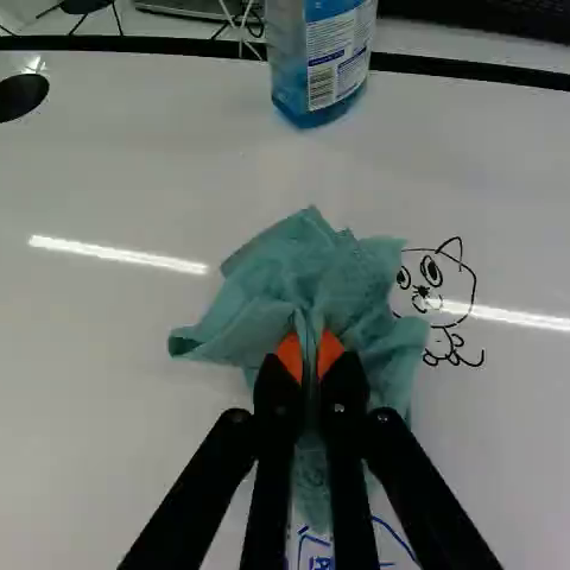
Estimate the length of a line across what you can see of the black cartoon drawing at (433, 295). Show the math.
Physical size ≈ 10.0 cm
Edges: (429, 249), (441, 361)
Size in pixels = √((441 - 429)² + (361 - 249)²) = 113 px
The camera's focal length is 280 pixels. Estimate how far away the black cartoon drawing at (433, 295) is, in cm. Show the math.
Depth = focal length · physical size / size in pixels = 280 · 10.0 / 113 = 24.8 cm
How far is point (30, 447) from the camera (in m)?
0.196
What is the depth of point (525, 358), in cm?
22.2
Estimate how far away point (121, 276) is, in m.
0.248
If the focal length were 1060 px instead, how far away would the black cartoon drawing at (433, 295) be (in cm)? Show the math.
Depth = focal length · physical size / size in pixels = 1060 · 10.0 / 113 = 93.8 cm
